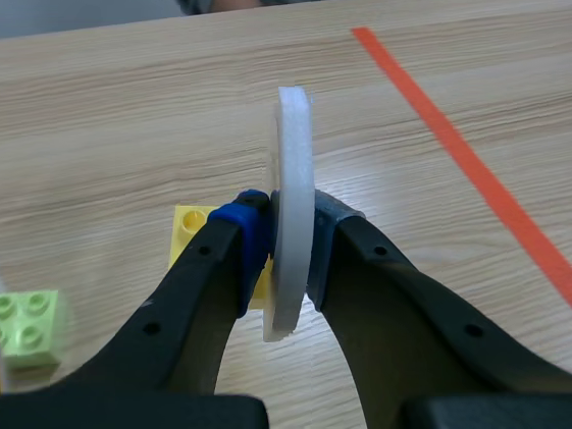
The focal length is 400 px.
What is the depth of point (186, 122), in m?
0.313
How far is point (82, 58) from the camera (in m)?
0.365
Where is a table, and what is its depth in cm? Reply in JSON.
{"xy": [73, 104], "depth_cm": 32.5}
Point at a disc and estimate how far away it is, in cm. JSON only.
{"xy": [289, 196], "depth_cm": 11.5}
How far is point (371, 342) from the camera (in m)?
0.109
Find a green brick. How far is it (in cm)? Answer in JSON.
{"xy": [24, 320], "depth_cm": 19.2}
